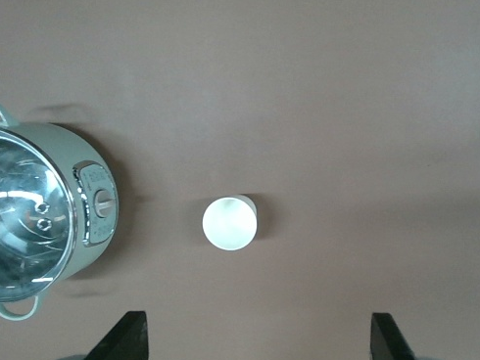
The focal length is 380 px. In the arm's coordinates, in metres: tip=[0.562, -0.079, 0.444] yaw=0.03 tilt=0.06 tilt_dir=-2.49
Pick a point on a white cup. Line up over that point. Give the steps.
White cup: at (228, 222)
Going straight down, the gripper lands at: (290, 194)
Error right in the picture ≈ -0.086 m
Error up in the picture ≈ -0.027 m
Picture right, in the arm's axes = (cos(yaw), sin(yaw)) = (cos(0.03), sin(0.03)) = (1.000, 0.030)
Picture up, in the arm's axes = (-sin(yaw), cos(yaw)) = (-0.030, 1.000)
Move = error right · picture right + error up · picture up = -0.086 · (1.000, 0.030) + (-0.027) · (-0.030, 1.000) = (-0.085, -0.030) m
Target = tip + move = (0.562, -0.079) + (-0.085, -0.030) = (0.477, -0.109) m
Length of the move = √((-0.085)² + (-0.030)²) = 0.090 m
Lined up before moving (within 0.02 m)? 0.090 ≥ 0.02, so no
